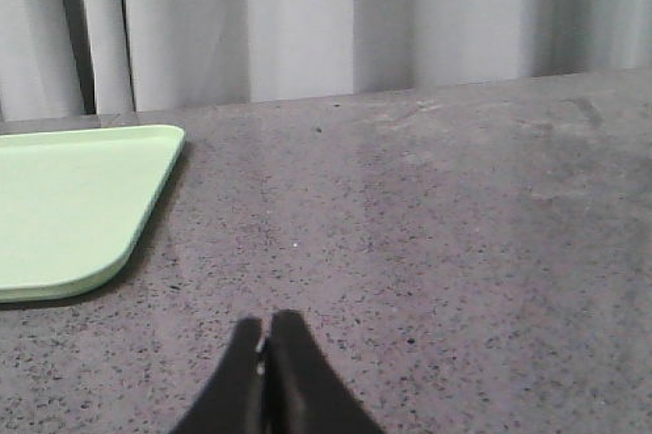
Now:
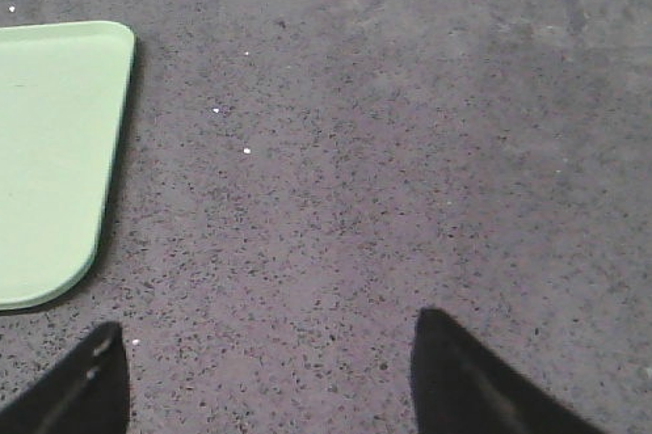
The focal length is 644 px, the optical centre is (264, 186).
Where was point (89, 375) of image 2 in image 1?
on the gripper
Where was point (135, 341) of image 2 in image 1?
[155, 325]
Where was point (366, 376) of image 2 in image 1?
[393, 348]
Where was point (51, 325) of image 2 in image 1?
[75, 315]
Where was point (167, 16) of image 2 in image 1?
[215, 129]
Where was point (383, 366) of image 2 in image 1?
[411, 341]
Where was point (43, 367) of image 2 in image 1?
[63, 344]
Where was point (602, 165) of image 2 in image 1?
[632, 203]
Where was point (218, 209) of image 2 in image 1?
[249, 237]
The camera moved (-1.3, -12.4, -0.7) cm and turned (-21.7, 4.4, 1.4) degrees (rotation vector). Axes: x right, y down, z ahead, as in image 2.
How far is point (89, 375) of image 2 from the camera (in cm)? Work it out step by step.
Match in image 1: it moves with the camera, so can't triangulate
Depth ≈ 9.2 cm
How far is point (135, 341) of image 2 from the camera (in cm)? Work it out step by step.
Match in image 1: (155, 325)
Lens distortion: small
With the camera's turn undone = (155, 325) rotated by (21.7, -4.4, -1.4) degrees = (105, 81)
Disparity in y = 81 - 341 = -260 px
Pixels from centre = 81 - 186 = -105 px
Depth = (focal length · move down - pixels from centre · move ahead) / disparity = (644 · (-12.4) - (-105) · (-0.7)) / (-260) = (-7985.6 - 73.5) / (-260) = -8059.1 / (-260) = 31.0 cm
